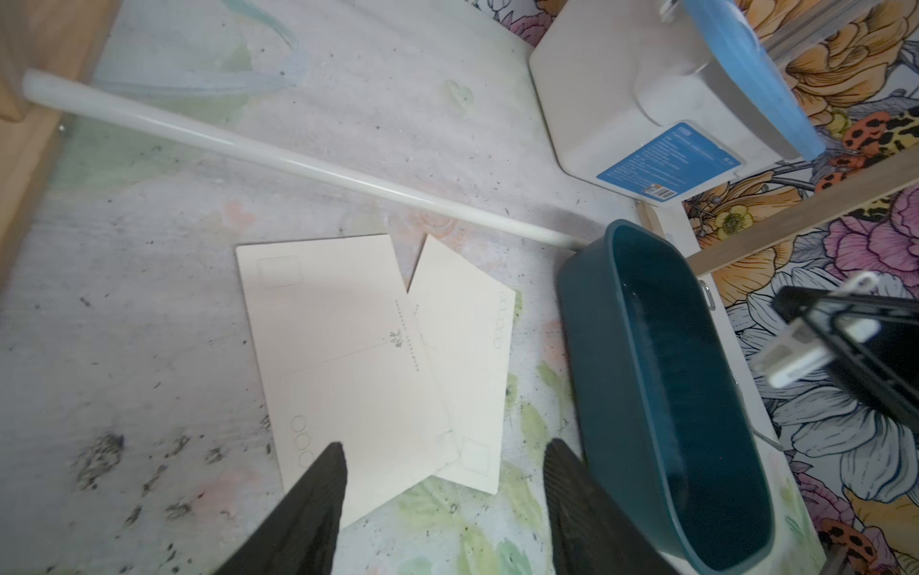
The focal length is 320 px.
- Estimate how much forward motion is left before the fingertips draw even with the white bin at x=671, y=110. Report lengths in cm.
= 28.2
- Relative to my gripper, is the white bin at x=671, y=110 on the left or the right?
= right
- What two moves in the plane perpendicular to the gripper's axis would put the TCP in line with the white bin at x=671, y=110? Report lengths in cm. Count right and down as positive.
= (21.4, -8.3)
